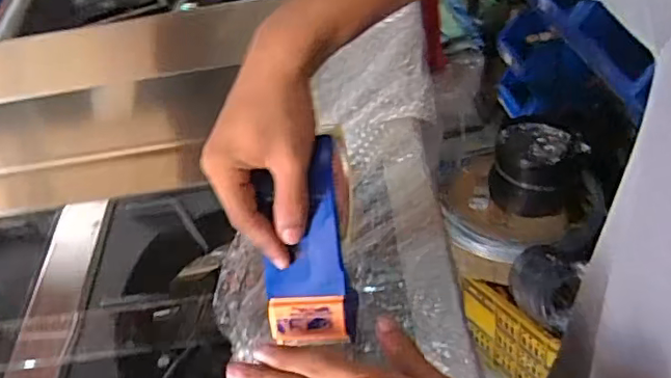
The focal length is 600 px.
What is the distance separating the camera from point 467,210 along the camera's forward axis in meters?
1.456

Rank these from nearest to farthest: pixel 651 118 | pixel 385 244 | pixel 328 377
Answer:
pixel 651 118
pixel 328 377
pixel 385 244

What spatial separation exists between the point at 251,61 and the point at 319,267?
0.157 metres

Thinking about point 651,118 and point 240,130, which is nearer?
point 651,118

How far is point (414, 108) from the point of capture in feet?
2.109

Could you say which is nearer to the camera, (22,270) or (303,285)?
(303,285)

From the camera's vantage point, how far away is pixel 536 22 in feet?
6.228

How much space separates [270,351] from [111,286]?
0.819ft

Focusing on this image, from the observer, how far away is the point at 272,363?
0.416 meters

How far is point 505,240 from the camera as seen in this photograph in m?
1.385

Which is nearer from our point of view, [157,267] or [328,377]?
[328,377]

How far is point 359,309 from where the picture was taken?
0.493 m

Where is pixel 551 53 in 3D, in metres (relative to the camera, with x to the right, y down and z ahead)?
(0.644, -0.405, 1.785)

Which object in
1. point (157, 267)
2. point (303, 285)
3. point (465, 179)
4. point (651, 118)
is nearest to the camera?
point (651, 118)

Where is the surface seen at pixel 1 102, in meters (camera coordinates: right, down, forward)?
(-0.356, -0.092, 0.637)

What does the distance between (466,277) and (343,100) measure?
91.2 cm

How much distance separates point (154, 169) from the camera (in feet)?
2.320

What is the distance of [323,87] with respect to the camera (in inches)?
21.76

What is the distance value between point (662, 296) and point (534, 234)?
3.605 ft

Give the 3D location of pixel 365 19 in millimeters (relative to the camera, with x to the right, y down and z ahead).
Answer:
(21, -121, 426)

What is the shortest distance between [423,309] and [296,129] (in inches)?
7.38

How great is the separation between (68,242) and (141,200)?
3.37 inches

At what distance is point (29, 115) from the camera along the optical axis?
0.678 metres
